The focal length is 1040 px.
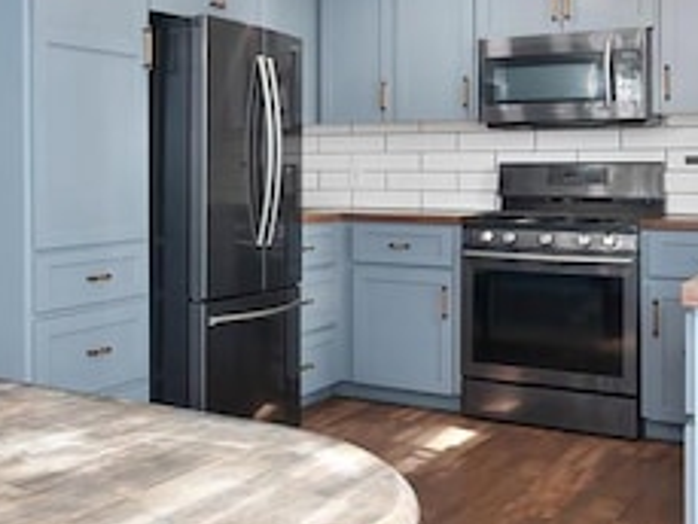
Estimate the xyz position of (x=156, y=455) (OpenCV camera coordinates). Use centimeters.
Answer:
(-21, 21, 113)

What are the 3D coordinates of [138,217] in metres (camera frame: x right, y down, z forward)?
(-0.69, -0.14, 3.33)

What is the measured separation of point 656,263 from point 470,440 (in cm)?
99

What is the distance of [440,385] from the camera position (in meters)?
4.67

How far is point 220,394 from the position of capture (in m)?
3.48

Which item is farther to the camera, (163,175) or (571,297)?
(571,297)

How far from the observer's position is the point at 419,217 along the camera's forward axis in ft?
15.2

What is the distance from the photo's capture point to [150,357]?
3422 mm

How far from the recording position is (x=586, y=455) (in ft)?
13.6

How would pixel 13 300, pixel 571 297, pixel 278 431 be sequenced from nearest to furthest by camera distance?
1. pixel 278 431
2. pixel 13 300
3. pixel 571 297

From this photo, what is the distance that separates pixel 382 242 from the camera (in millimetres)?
4745

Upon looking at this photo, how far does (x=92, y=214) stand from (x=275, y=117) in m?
0.86

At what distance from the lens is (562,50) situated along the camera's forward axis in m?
4.56

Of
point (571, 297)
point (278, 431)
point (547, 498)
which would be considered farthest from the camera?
point (571, 297)

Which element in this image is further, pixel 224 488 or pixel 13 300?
pixel 13 300

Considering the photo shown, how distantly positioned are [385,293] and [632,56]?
1438mm

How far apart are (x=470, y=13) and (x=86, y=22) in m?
2.21

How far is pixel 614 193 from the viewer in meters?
4.81

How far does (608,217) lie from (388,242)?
911mm

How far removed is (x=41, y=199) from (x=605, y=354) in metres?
2.41

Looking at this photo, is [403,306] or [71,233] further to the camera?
[403,306]

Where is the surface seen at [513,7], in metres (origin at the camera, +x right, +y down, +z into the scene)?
(0.71, -1.13, 4.69)

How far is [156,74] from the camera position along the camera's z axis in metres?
3.39
